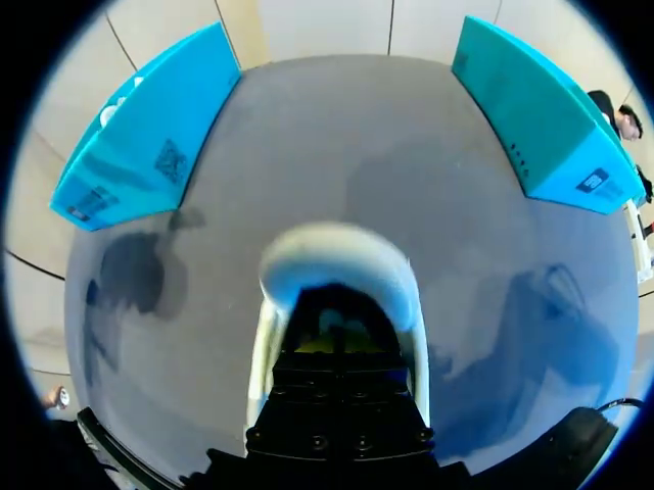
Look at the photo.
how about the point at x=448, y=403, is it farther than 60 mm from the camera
Yes.
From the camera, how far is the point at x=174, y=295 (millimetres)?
Depth: 168 mm.
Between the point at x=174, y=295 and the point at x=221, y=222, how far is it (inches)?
Around 3.7 in, point to point.
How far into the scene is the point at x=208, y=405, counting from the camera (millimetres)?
136 mm or so.
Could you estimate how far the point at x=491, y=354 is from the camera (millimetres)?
140 mm.
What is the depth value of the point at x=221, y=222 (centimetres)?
Estimated at 18.7 cm.
